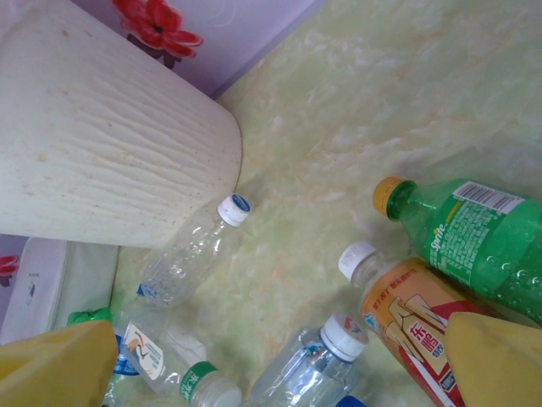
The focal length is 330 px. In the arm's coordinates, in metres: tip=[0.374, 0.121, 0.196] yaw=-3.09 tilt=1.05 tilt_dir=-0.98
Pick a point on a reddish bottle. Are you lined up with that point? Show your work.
Reddish bottle: at (415, 331)
Spot straight below the gripper: (431, 335)
Error right in the image ~ -0.009 m
Error up in the image ~ 0.002 m
Image right, in the arm's axes = (cos(yaw), sin(yaw)) = (cos(-3.09), sin(-3.09)) = (-0.999, -0.052)
Image up, in the arm's axes = (-sin(yaw), cos(yaw)) = (0.052, -0.999)
Move = error right * image right + error up * image up = -0.009 * (-0.999, -0.052) + 0.002 * (0.052, -0.999) = (0.009, -0.002) m
Target = tip + move = (0.374, 0.121) + (0.009, -0.002) = (0.383, 0.119) m
Distance to move = sqrt(0.009**2 + (-0.002)**2) = 0.009 m
Lined up (within 0.02 m)? 0.009 < 0.02, so yes
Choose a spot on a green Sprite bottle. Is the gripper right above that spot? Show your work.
Green Sprite bottle: at (483, 246)
Spot straight below the gripper: (431, 335)
Error right in the image ~ 0.034 m
Error up in the image ~ 0.041 m
Image right, in the arm's axes = (cos(yaw), sin(yaw)) = (cos(-3.09), sin(-3.09)) = (-0.999, -0.052)
Image up, in the arm's axes = (-sin(yaw), cos(yaw)) = (0.052, -0.999)
Move = error right * image right + error up * image up = 0.034 * (-0.999, -0.052) + 0.041 * (0.052, -0.999) = (-0.032, -0.043) m
Target = tip + move = (0.374, 0.121) + (-0.032, -0.043) = (0.342, 0.078) m
Distance to move = sqrt((-0.032)**2 + (-0.043)**2) = 0.054 m
Lined up (within 0.02 m)? 0.054 >= 0.02, so no
